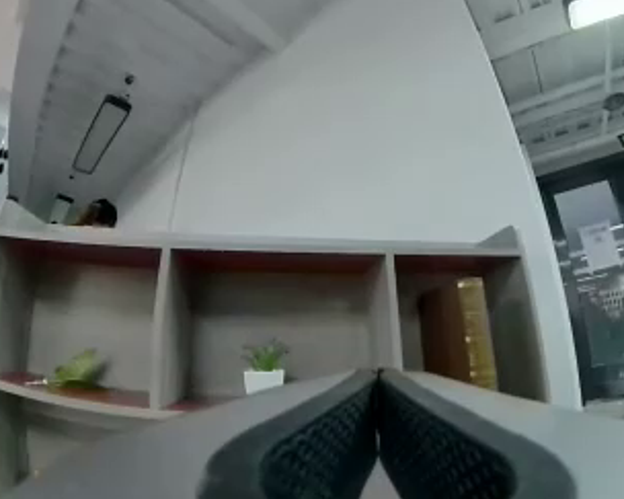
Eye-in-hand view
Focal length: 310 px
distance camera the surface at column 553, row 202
Approx. 252.9 centimetres

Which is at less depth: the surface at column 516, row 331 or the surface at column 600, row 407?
The surface at column 516, row 331

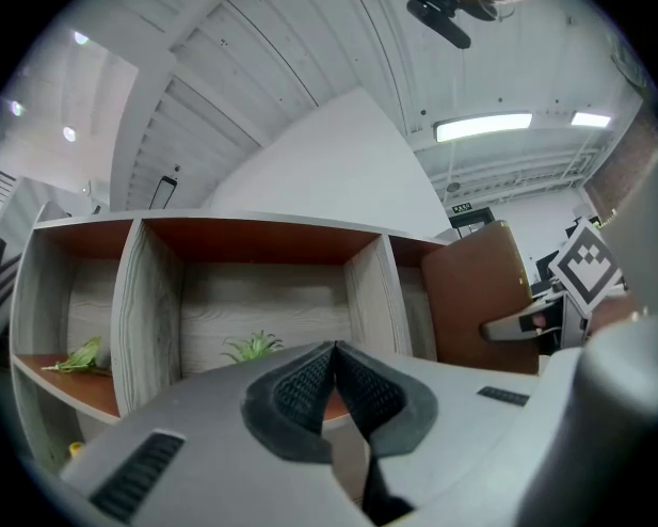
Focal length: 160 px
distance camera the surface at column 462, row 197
Approx. 236.0 centimetres

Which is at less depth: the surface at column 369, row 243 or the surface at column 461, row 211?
The surface at column 369, row 243

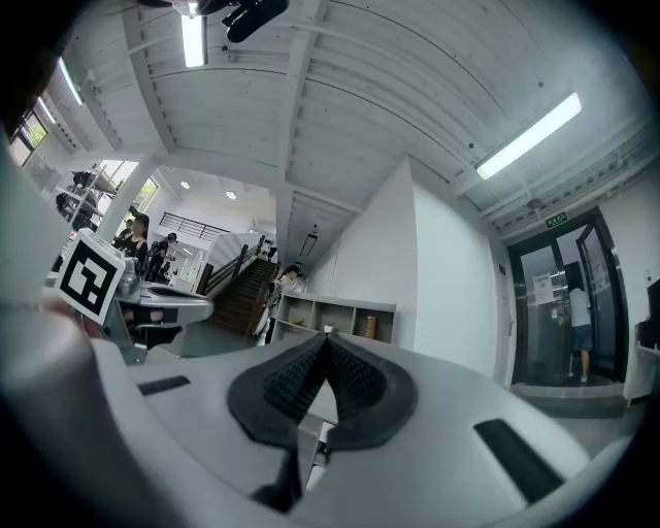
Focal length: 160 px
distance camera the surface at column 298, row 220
Approx. 303.5 centimetres

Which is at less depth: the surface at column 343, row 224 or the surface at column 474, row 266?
The surface at column 474, row 266

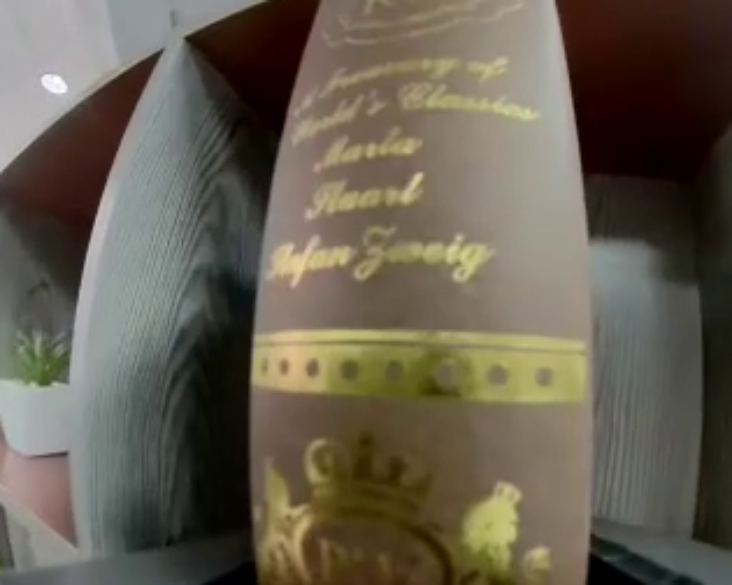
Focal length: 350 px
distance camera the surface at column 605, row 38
Approx. 10.3 centimetres

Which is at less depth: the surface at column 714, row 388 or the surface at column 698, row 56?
The surface at column 698, row 56

